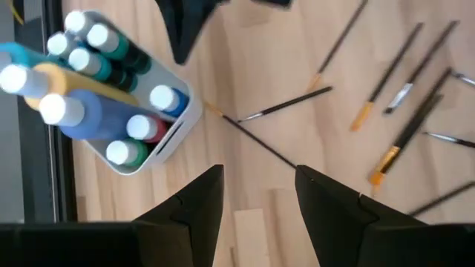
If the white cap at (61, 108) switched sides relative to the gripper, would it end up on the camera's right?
Yes
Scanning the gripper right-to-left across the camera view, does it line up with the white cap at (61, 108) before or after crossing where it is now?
After
